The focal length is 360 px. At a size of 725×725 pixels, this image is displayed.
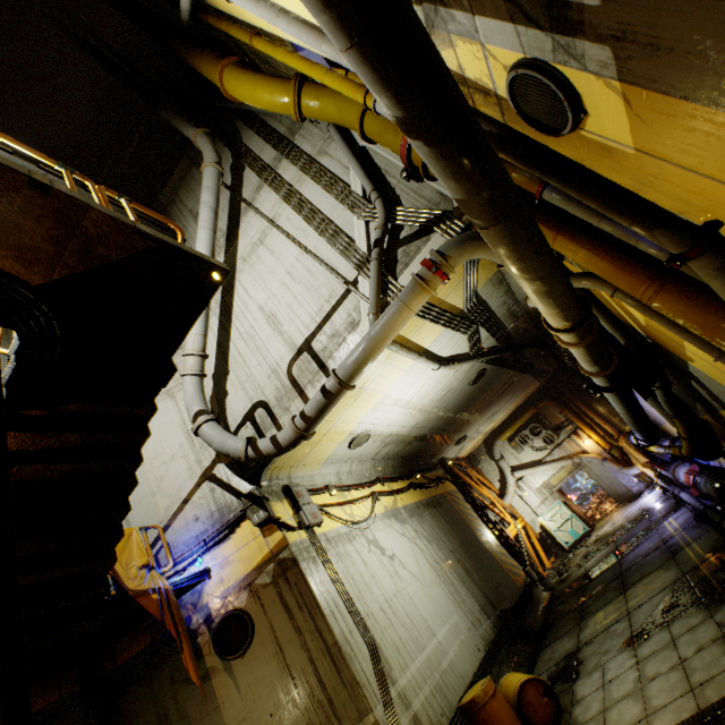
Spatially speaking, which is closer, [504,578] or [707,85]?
[707,85]

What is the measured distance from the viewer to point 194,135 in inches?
428

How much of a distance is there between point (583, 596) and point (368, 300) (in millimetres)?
11664

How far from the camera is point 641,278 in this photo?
4727mm

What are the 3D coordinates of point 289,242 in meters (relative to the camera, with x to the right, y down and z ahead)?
(-1.99, -3.25, 9.85)

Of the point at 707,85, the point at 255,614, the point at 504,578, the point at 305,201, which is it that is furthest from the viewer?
the point at 504,578

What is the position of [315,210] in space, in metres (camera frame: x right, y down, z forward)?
(-1.21, -3.92, 9.33)

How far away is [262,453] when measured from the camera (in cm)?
805

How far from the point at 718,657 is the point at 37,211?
415 inches

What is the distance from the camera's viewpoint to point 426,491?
1528cm

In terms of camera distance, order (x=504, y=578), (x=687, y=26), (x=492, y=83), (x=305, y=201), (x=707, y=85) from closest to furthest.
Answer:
(x=687, y=26)
(x=707, y=85)
(x=492, y=83)
(x=305, y=201)
(x=504, y=578)

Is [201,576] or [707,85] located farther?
[201,576]

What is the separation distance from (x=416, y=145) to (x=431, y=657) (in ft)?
33.5

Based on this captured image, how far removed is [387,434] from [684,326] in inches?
351

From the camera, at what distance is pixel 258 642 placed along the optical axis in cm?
720

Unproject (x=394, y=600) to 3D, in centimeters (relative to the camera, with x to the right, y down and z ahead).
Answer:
(80, 593, 901)

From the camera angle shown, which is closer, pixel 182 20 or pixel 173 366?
pixel 173 366

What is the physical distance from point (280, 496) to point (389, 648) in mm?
4061

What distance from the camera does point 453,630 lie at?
379 inches

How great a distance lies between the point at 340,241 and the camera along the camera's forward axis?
28.3 ft

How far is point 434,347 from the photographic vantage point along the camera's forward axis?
32.6 feet

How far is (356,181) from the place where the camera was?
8789 mm

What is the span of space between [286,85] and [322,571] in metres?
11.3
